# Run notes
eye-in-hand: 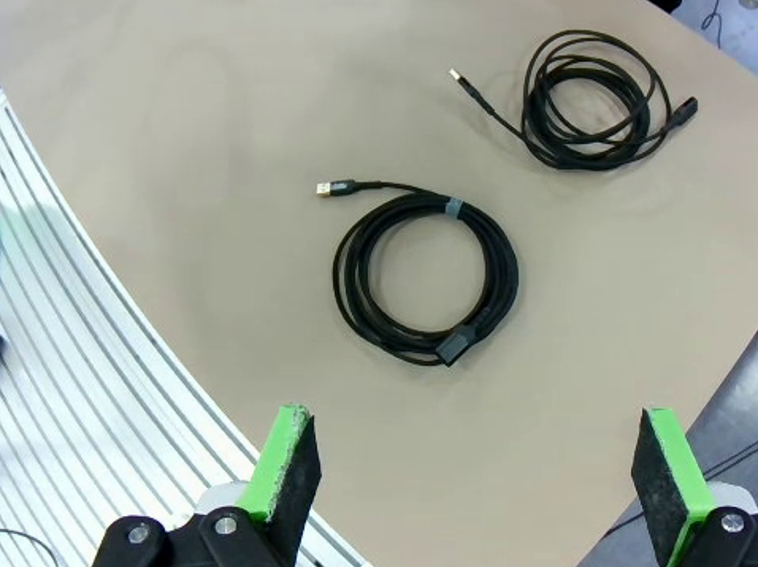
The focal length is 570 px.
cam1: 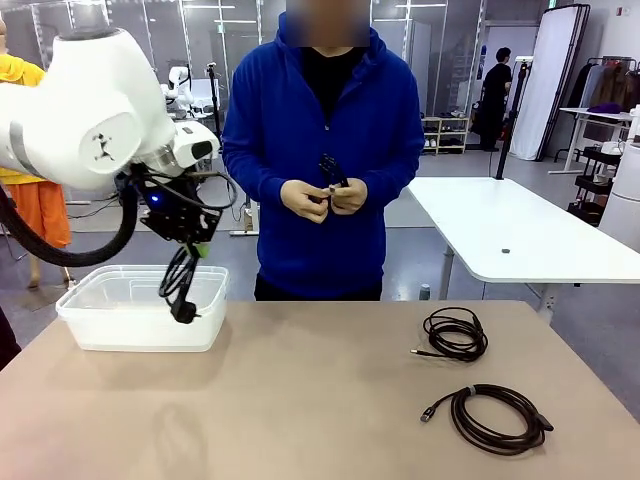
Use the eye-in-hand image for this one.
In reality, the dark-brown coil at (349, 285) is 0.155m wide.
